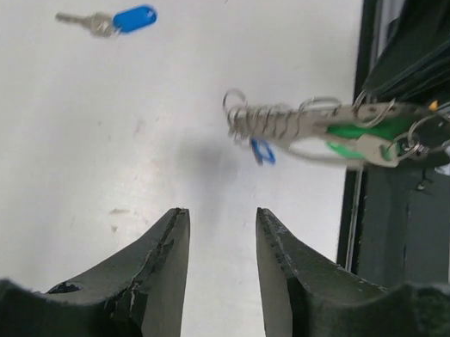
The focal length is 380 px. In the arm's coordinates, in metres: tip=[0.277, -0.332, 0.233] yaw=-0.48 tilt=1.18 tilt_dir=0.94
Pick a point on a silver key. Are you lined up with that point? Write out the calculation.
Silver key: pixel (95, 21)
Spot straight below the gripper: (150, 250)
Error right in the picture ≈ -0.069 m
Error up in the picture ≈ 0.225 m
Picture right, in the arm's axes = (cos(yaw), sin(yaw)) = (cos(-0.48), sin(-0.48)) = (0.887, -0.462)
Picture up, in the arm's axes = (-sin(yaw), cos(yaw)) = (0.462, 0.887)
Move = error right × picture right + error up × picture up = -0.069 × (0.887, -0.462) + 0.225 × (0.462, 0.887) = (0.043, 0.231) m
Goal = tip + move = (0.277, -0.332) + (0.043, 0.231) = (0.320, -0.101) m
Distance to move = √(0.043² + 0.231²) = 0.235 m
Lined up (within 0.02 m)? 0.235 ≥ 0.02, so no
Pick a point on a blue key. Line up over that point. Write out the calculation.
Blue key: pixel (133, 19)
Spot straight below the gripper: (150, 250)
Error right in the picture ≈ -0.032 m
Error up in the picture ≈ 0.232 m
Picture right, in the arm's axes = (cos(yaw), sin(yaw)) = (cos(-0.48), sin(-0.48)) = (0.887, -0.462)
Picture up, in the arm's axes = (-sin(yaw), cos(yaw)) = (0.462, 0.887)
Move = error right × picture right + error up × picture up = -0.032 × (0.887, -0.462) + 0.232 × (0.462, 0.887) = (0.079, 0.221) m
Goal = tip + move = (0.277, -0.332) + (0.079, 0.221) = (0.356, -0.111) m
Distance to move = √(0.079² + 0.221²) = 0.235 m
Lined up before the move (within 0.02 m)? 0.235 ≥ 0.02, so no
